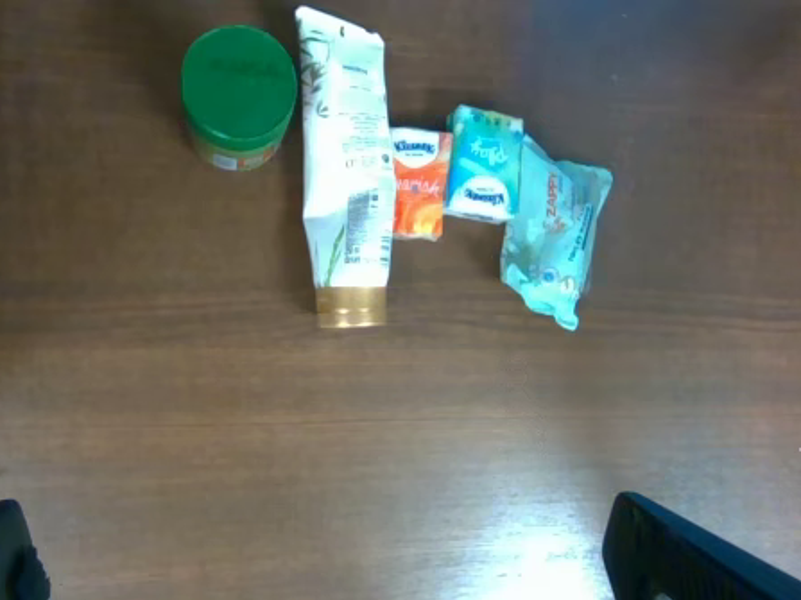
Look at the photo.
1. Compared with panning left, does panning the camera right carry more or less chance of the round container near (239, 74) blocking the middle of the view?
less
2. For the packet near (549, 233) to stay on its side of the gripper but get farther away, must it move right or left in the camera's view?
right
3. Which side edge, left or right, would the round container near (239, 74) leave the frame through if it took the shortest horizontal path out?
left
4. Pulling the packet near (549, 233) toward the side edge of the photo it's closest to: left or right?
right
